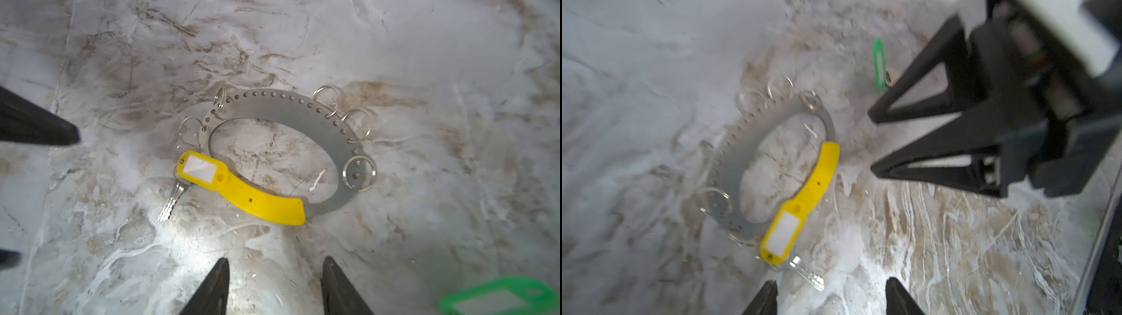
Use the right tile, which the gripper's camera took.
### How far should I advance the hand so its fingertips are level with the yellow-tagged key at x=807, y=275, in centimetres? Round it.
I'd say 6 centimetres.

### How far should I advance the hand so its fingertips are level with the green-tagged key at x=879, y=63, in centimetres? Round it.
I'd say 19 centimetres.

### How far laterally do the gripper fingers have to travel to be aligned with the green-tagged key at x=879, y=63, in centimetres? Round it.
Should be 6 centimetres to the right.

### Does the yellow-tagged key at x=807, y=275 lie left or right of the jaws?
Easy: left.

